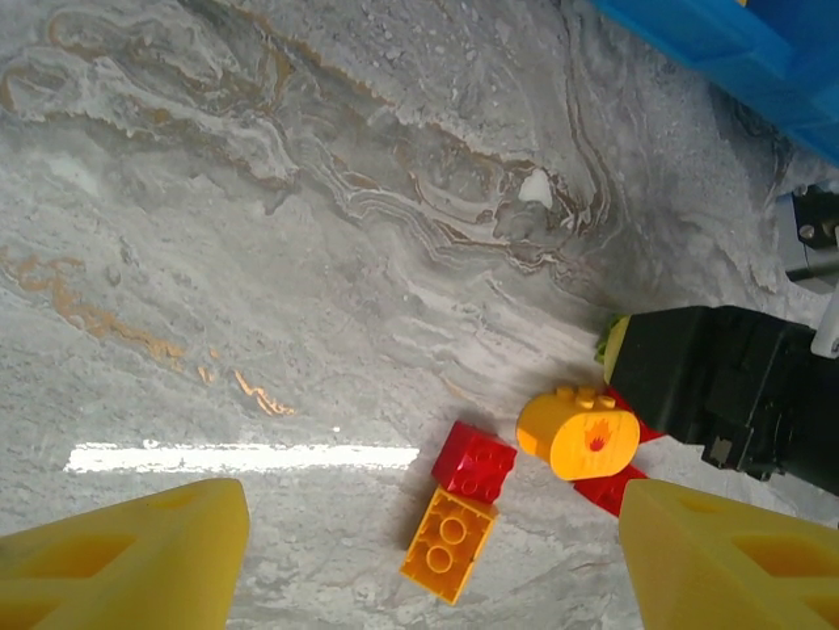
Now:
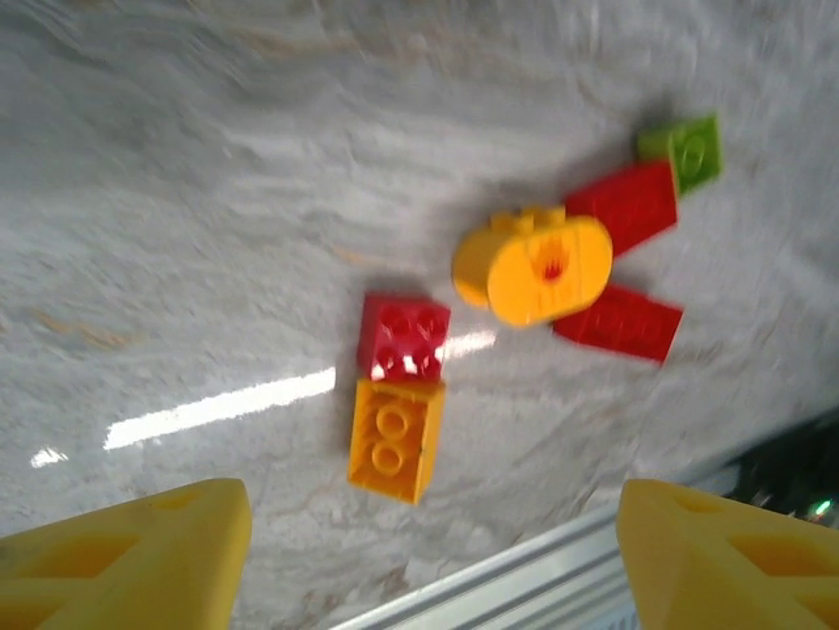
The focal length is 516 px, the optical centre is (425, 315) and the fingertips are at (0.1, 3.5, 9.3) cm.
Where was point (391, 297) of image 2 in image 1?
[474, 429]
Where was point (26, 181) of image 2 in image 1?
[275, 283]
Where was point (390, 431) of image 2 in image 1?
[448, 536]
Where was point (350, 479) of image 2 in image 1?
[402, 569]
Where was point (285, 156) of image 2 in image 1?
[439, 309]
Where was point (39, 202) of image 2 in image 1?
[276, 299]
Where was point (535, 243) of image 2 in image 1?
[592, 419]
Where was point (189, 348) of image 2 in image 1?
[323, 429]
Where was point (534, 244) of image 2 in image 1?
[591, 420]
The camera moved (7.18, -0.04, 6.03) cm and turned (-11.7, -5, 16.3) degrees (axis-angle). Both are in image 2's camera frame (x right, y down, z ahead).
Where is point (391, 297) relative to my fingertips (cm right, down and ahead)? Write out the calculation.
Same point in image 1: (474, 429)
Lens distortion: small
Corrected for the turn = (474, 429) rotated by (11.7, 5, -16.3) degrees = (533, 300)
Parallax in x = 533 − 391 = 142 px
Pixels from centre = 533 − 425 = 108 px
Depth = (focal length × move right − pixels from centre × move ahead) ÷ parallax = (516 × 7.18 − 108 × 6.03) ÷ 142 = (3704.88 − 651.24) ÷ 142 = 3053.64 ÷ 142 = 21.5 cm
Right of the camera = (x − centre x) × depth ÷ focal length = (391 − 425) × 21.5 ÷ 516 = -1.4 cm
Down from the camera = (y − centre y) × depth ÷ focal length = (297 − 315) × 21.5 ÷ 516 = -0.8 cm
Offset = (right, down, depth) − fingertips = (-1.4, -0.8, 21.5) − (0.1, 3.5, 9.3) = (-1.5, -4.3, 12.2) cm
Between the fingers? no
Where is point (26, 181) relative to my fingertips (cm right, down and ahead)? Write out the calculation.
Same point in image 1: (275, 283)
Lens distortion: small
Corrected for the turn = (275, 283) rotated by (11.7, 5, -16.3) degrees = (301, 216)
Parallax in x = 301 − 26 = 275 px
Pixels from centre = 301 − 425 = -124 px
Depth = (focal length × move right − pixels from centre × move ahead) ÷ parallax = (516 × 7.18 − (-124) × 6.03) ÷ 275 = (3704.88 − (-747.72)) ÷ 275 = 4452.6 ÷ 275 = 16.2 cm
Right of the camera ≈ -12.7 cm
Down from the camera ≈ -4.3 cm
Offset = (right, down, depth) − fingertips = (-12.7, -4.3, 16.2) − (0.1, 3.5, 9.3) = (-12.8, -7.8, 6.9) cm
Between the fingers? no
